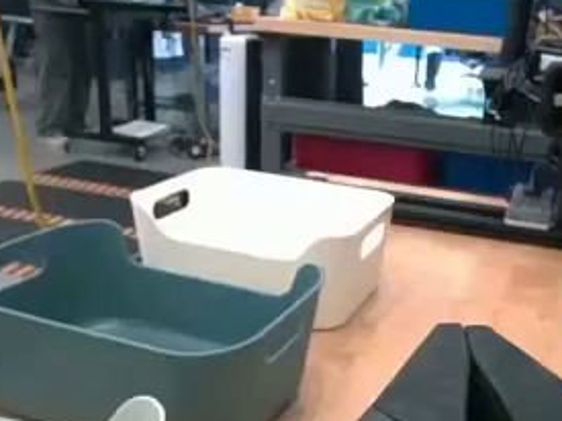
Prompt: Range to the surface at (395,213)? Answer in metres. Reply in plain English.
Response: The z-distance from the camera to the surface at (395,213) is 0.78m.

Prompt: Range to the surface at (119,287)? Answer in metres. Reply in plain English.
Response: The z-distance from the camera to the surface at (119,287) is 0.50m.

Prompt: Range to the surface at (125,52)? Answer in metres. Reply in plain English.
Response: The z-distance from the camera to the surface at (125,52) is 4.87m.

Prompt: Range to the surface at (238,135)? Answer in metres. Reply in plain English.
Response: The z-distance from the camera to the surface at (238,135) is 2.81m.

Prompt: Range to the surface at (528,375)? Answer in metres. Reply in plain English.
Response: The z-distance from the camera to the surface at (528,375) is 0.08m.

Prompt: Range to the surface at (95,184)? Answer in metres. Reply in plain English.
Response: The z-distance from the camera to the surface at (95,184) is 4.03m.

